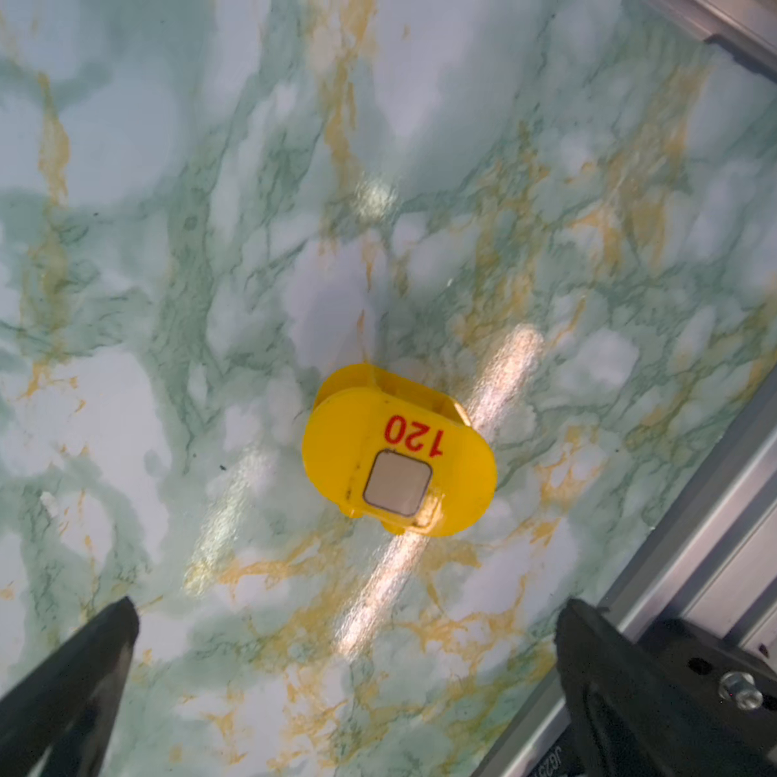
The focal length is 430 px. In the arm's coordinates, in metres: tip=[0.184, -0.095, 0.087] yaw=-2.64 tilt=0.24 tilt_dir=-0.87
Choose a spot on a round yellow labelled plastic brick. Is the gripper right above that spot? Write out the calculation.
Round yellow labelled plastic brick: pixel (395, 454)
Where the gripper would land: (342, 509)
Error right in the picture ≈ 0.017 m
Error up in the picture ≈ 0.018 m
Picture right, in the arm's axes = (cos(yaw), sin(yaw)) = (cos(-2.64), sin(-2.64)) = (-0.877, -0.481)
Picture up, in the arm's axes = (-sin(yaw), cos(yaw)) = (0.481, -0.877)
Move = error right × picture right + error up × picture up = 0.017 × (-0.877, -0.481) + 0.018 × (0.481, -0.877) = (-0.006, -0.024) m
Goal = tip + move = (0.184, -0.095) + (-0.006, -0.024) = (0.178, -0.119) m
Distance to move = √((-0.006)² + (-0.024)²) = 0.025 m
Lined up (within 0.02 m)? 0.025 ≥ 0.02, so no
